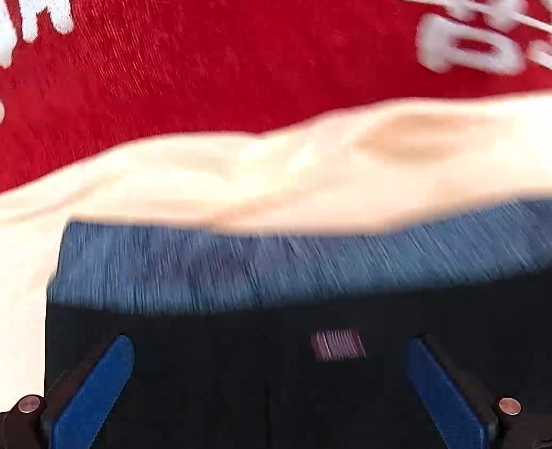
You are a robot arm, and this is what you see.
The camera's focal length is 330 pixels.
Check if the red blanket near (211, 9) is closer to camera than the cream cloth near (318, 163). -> Yes.
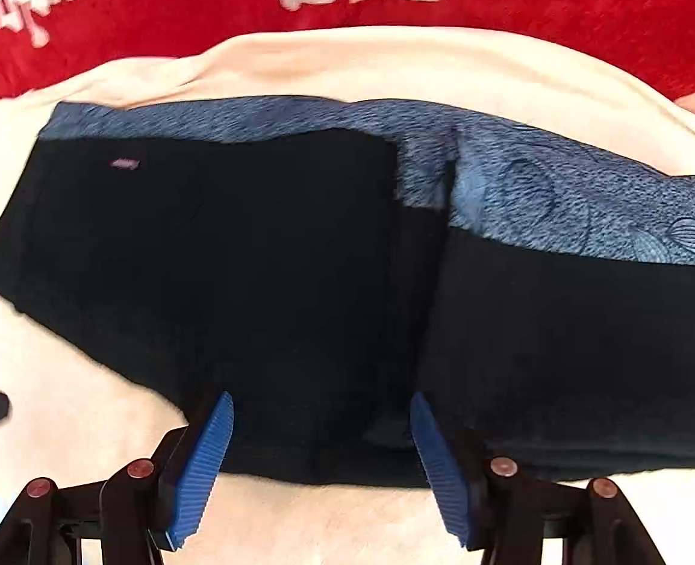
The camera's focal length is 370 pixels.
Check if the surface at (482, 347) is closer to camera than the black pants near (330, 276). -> Yes.
